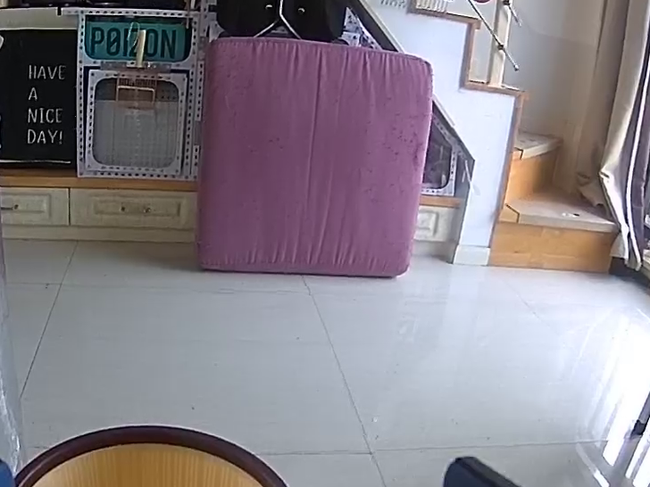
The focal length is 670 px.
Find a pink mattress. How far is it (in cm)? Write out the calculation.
Pixel: (311, 136)
Endpoints: (308, 273), (320, 43)
Size in pixels = √((320 - 308)² + (273 - 43)²) = 230 px
True size ≈ 74.9 cm
Distance = focal length · true size / size in pixels = 670 · 74.9 / 230 = 218.2 cm
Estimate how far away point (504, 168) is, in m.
2.319
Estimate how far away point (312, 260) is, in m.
2.186
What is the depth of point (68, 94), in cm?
218.2
